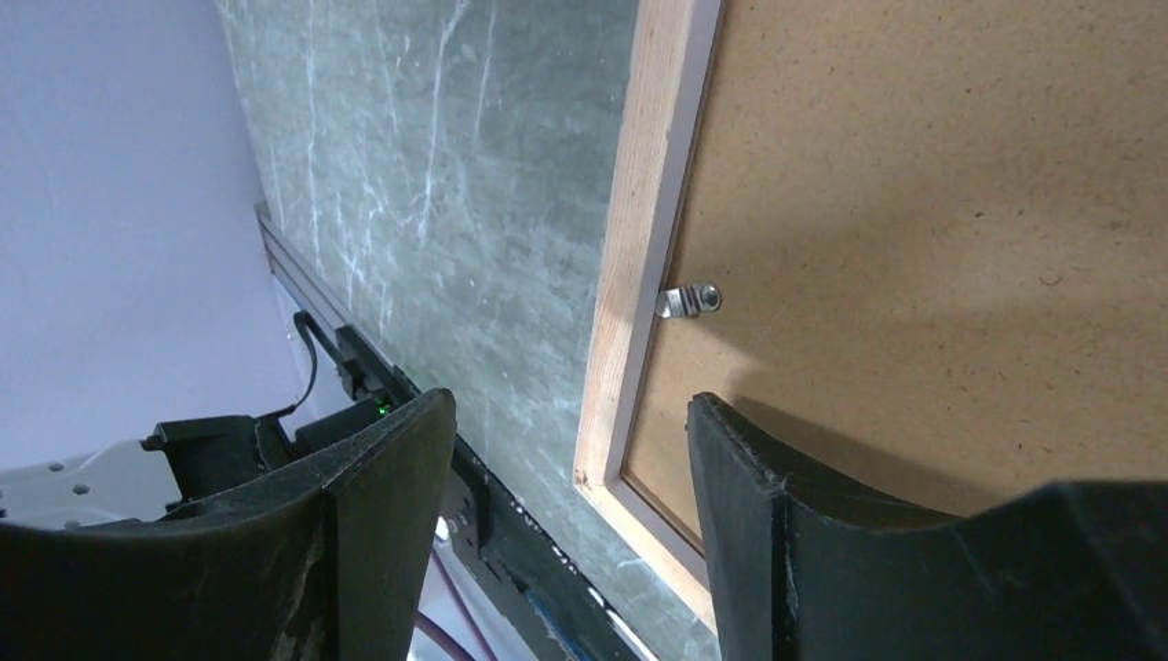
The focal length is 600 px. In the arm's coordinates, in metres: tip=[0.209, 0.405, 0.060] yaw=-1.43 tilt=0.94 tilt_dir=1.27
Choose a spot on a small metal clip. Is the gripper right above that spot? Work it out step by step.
Small metal clip: at (692, 299)
Spot straight below the gripper: (670, 356)
Error right in the image ≈ 0.007 m
Error up in the image ≈ 0.020 m
Image right, in the arm's axes = (cos(yaw), sin(yaw)) = (cos(-1.43), sin(-1.43)) = (0.140, -0.990)
Image up, in the arm's axes = (-sin(yaw), cos(yaw)) = (0.990, 0.140)
Move = error right × image right + error up × image up = 0.007 × (0.140, -0.990) + 0.020 × (0.990, 0.140) = (0.021, -0.004) m
Goal = tip + move = (0.209, 0.405) + (0.021, -0.004) = (0.230, 0.401) m
Distance to move = √(0.021² + (-0.004)²) = 0.021 m
Lined up (within 0.02 m)? 0.021 ≥ 0.02, so no
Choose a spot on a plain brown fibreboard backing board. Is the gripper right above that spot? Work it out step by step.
Plain brown fibreboard backing board: at (922, 230)
Spot straight below the gripper: (670, 356)
Error right in the image ≈ 0.056 m
Error up in the image ≈ 0.053 m
Image right, in the arm's axes = (cos(yaw), sin(yaw)) = (cos(-1.43), sin(-1.43)) = (0.140, -0.990)
Image up, in the arm's axes = (-sin(yaw), cos(yaw)) = (0.990, 0.140)
Move = error right × image right + error up × image up = 0.056 × (0.140, -0.990) + 0.053 × (0.990, 0.140) = (0.060, -0.048) m
Goal = tip + move = (0.209, 0.405) + (0.060, -0.048) = (0.269, 0.357) m
Distance to move = √(0.060² + (-0.048)²) = 0.077 m
Lined up (within 0.02 m)? 0.077 ≥ 0.02, so no
